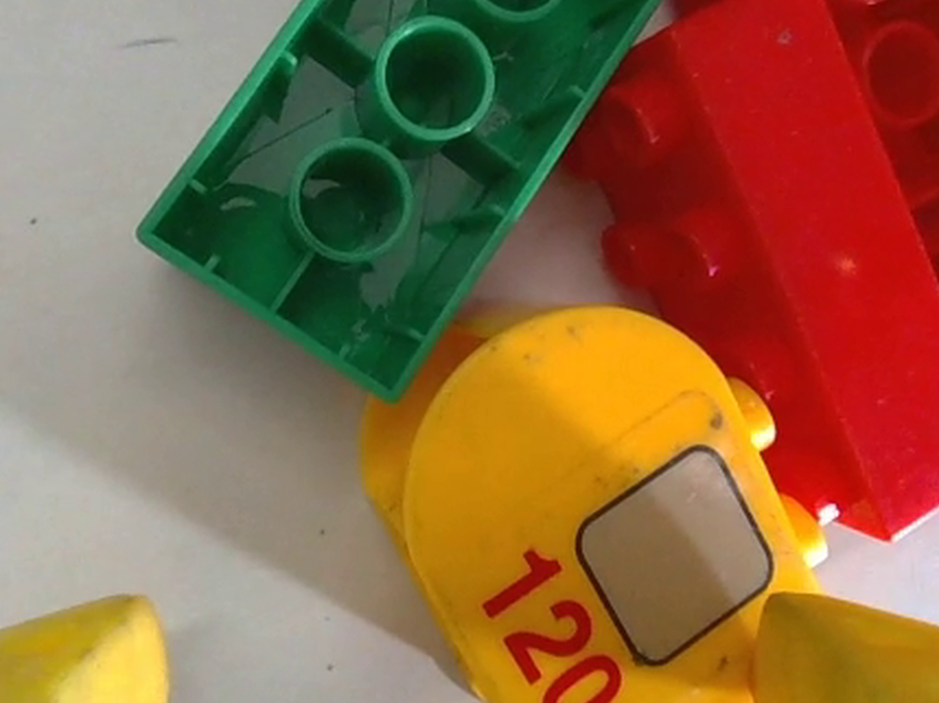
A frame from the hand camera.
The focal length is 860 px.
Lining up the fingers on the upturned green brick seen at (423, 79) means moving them 0.2 inches left and 2.1 inches up.
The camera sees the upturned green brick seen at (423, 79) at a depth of 4.1 inches.
